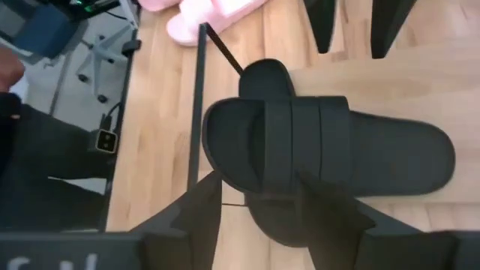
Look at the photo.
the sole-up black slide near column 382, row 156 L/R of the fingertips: right
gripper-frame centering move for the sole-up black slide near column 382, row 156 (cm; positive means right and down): [13.2, 4.6]
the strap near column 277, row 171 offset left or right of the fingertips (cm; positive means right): 2.5
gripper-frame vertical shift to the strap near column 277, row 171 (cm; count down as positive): 5.0
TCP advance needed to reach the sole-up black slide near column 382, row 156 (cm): 11.9
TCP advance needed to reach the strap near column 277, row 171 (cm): 9.6
